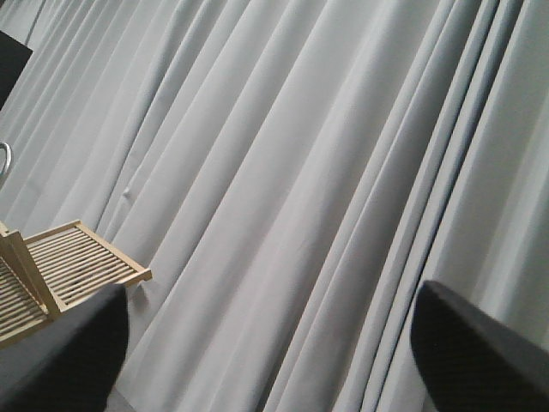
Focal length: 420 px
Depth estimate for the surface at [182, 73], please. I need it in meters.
1.315 m
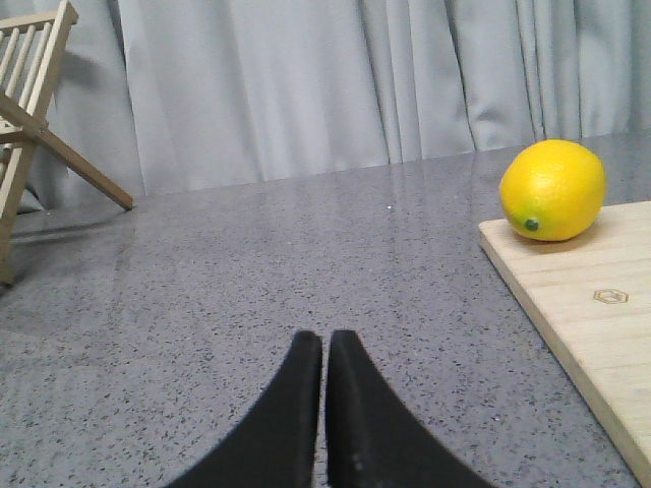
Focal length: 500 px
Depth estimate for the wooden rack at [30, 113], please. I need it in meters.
0.549 m
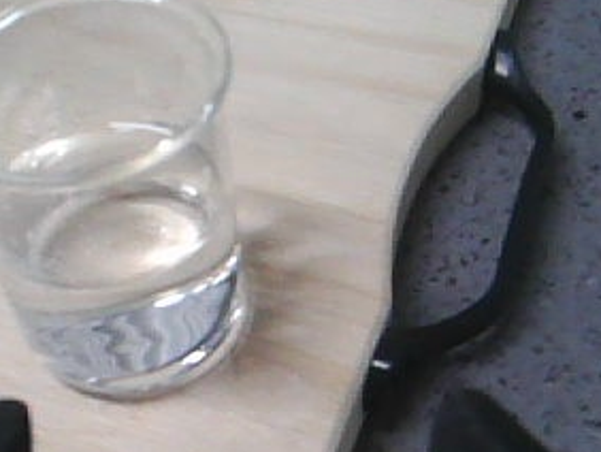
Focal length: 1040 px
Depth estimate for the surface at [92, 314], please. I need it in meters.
0.189 m
